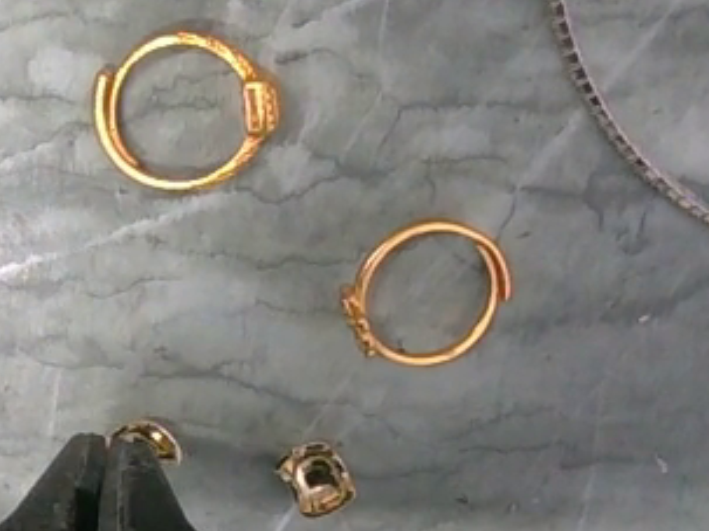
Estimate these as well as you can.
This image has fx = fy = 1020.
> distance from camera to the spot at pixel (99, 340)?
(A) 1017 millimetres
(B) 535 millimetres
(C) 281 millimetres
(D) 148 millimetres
D
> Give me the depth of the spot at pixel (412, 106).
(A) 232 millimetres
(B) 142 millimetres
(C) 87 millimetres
B
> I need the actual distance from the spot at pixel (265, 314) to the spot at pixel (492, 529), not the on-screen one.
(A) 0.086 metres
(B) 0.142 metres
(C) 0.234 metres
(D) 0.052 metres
D
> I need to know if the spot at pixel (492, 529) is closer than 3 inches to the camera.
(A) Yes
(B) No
B
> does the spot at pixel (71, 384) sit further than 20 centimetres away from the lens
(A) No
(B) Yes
A
